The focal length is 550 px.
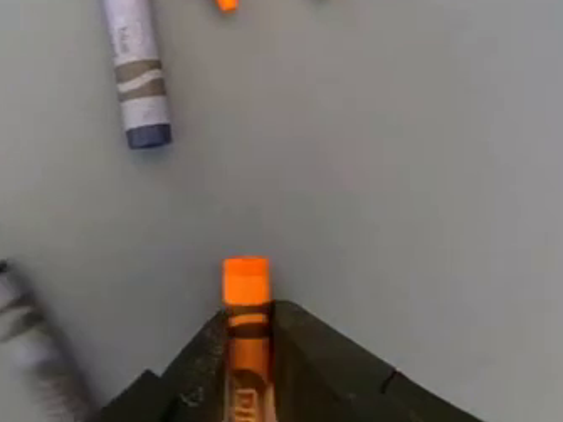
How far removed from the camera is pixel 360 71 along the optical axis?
10.3 cm

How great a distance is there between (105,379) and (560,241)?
0.092 metres

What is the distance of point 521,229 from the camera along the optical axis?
0.113m

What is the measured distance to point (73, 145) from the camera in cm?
9.2

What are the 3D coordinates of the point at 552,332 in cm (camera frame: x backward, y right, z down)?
(-11.7, 5.2, 2.4)

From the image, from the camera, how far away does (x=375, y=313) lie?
0.357 ft

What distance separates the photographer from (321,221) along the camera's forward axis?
103 mm

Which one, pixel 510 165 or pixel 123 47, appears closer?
pixel 123 47

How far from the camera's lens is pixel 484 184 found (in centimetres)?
11.1

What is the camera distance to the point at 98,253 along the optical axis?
94 mm

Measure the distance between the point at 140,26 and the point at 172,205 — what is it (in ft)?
0.102

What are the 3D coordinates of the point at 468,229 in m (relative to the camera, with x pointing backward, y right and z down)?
(-0.110, 0.034, 0.004)

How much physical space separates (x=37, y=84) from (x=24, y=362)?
0.049 meters

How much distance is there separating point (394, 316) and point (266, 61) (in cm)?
5.4

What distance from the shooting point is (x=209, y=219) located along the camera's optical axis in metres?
0.098
